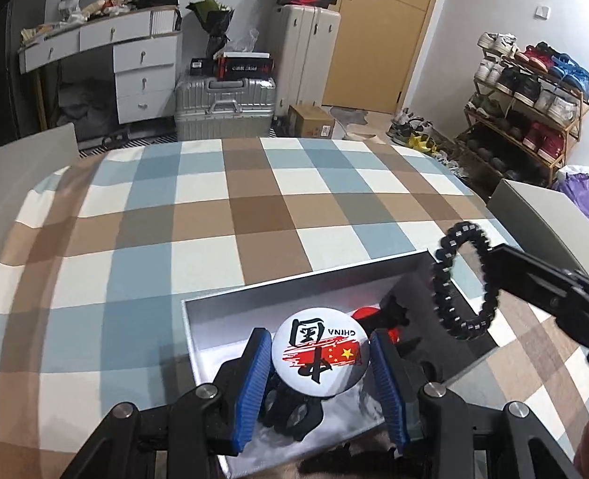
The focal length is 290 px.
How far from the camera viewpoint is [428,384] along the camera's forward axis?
0.07m

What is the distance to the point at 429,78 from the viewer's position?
1.87 m

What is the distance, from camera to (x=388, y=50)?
5.914 ft

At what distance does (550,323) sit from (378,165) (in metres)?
0.35

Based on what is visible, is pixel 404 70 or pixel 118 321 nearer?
pixel 118 321

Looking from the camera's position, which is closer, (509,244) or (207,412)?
(207,412)

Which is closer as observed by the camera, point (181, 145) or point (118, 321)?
point (118, 321)

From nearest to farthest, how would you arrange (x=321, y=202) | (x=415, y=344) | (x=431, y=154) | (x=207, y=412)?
(x=207, y=412)
(x=415, y=344)
(x=321, y=202)
(x=431, y=154)

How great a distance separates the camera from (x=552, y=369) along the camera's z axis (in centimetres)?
19.6

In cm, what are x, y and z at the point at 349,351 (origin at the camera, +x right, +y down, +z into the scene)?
(2.2, 4.6, 11.1)

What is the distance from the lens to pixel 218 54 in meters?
1.18

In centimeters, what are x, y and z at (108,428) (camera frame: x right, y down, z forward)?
(-5.2, 4.8, 5.3)

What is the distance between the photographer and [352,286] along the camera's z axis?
0.20m

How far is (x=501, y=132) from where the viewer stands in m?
1.14

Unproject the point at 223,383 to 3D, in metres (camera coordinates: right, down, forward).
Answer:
(-0.023, 0.044, 0.080)

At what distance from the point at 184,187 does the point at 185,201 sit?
31mm

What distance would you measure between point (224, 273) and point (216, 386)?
0.575 ft

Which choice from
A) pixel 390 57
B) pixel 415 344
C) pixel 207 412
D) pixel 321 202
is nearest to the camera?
pixel 207 412

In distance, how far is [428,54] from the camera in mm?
1817

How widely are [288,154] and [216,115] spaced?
38.30 inches

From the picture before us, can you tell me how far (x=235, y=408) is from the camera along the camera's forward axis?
0.07 metres

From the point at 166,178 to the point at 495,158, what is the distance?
5.073 feet

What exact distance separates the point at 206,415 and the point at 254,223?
9.58 inches
